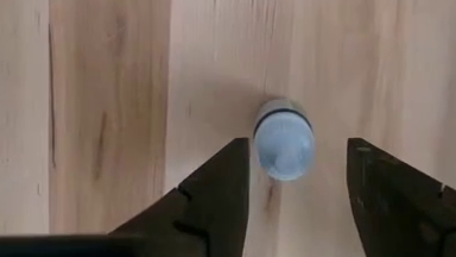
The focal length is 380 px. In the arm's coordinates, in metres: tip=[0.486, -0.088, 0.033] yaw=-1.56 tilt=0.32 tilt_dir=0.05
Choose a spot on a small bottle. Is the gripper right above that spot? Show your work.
Small bottle: at (284, 138)
Where the gripper would land: (301, 152)
Gap right in the image ≈ -0.005 m
Gap up in the image ≈ 0.005 m
Image right, in the arm's axes = (cos(yaw), sin(yaw)) = (cos(-1.56), sin(-1.56)) = (0.011, -1.000)
Image up, in the arm's axes = (-sin(yaw), cos(yaw)) = (1.000, 0.011)
Move = gap right * image right + gap up * image up = -0.005 * (0.011, -1.000) + 0.005 * (1.000, 0.011) = (0.005, 0.005) m
Goal = tip + move = (0.486, -0.088) + (0.005, 0.005) = (0.491, -0.083) m
Length of the move = sqrt(0.005^2 + 0.005^2) = 0.007 m
Lined up (within 0.02 m)? 0.007 < 0.02, so yes
